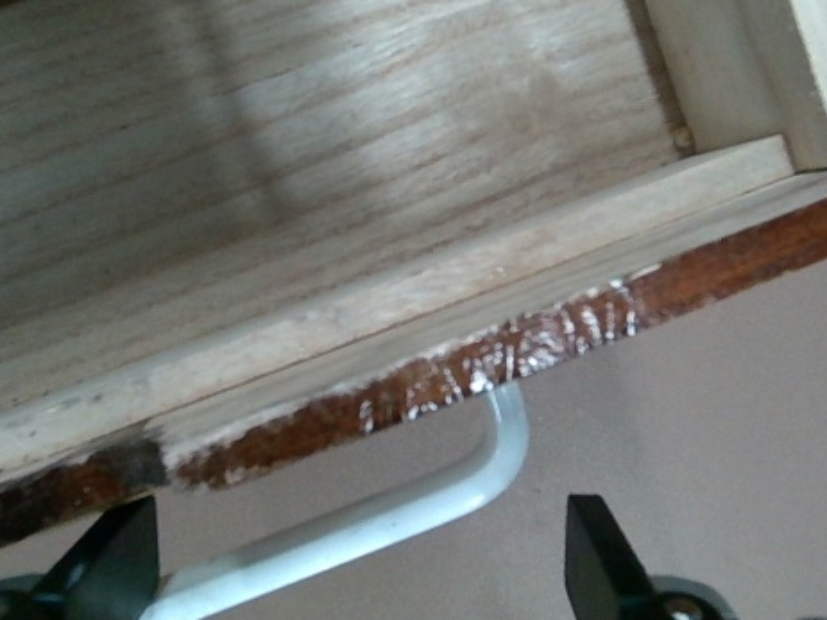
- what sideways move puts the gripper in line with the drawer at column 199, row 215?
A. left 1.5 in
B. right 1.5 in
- A. left 1.5 in
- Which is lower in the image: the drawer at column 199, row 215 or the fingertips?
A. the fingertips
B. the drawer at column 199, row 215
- A. the fingertips
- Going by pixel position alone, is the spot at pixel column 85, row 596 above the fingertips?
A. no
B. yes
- A. no
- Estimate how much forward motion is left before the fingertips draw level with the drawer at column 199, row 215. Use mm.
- 8 mm
